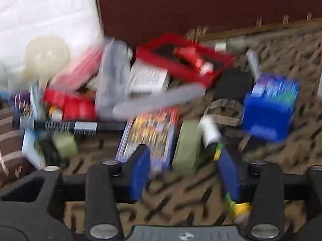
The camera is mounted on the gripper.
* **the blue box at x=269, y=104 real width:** 5.2 cm
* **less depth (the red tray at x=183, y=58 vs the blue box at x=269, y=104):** the blue box
